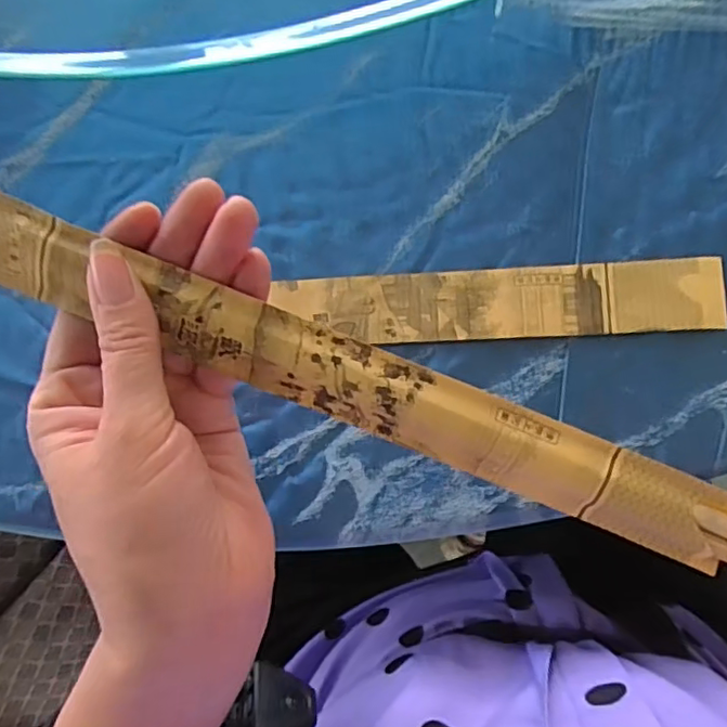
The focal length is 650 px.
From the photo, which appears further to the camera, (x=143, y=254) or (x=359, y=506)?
(x=359, y=506)

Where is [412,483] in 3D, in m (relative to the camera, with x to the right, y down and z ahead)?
(0.021, 0.052, 0.279)

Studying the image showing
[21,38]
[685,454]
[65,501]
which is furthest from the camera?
[21,38]

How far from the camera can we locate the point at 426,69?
31.1 centimetres

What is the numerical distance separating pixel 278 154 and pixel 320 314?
0.269 ft

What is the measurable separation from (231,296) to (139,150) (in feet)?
0.51

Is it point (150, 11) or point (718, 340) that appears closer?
point (718, 340)

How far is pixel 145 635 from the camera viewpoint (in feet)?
0.60

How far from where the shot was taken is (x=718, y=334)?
276 millimetres

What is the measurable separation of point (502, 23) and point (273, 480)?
0.23 meters

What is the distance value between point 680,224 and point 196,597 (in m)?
0.25

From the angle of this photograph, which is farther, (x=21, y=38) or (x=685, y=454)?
(x=21, y=38)

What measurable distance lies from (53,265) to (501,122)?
204 millimetres

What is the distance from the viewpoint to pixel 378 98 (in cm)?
31.1

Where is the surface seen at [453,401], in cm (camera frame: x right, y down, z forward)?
(2.8, 1.2, 20.2)

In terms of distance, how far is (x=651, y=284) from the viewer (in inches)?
10.98

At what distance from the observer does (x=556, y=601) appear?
373mm

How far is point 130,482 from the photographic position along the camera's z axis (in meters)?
0.18

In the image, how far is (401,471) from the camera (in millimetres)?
280

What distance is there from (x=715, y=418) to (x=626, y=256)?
3.08 inches

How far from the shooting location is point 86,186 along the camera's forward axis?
322 mm

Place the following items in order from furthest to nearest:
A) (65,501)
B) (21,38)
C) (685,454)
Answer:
(21,38), (685,454), (65,501)

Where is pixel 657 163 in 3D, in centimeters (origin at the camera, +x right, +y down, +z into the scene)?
(12.8, -8.7, 29.0)
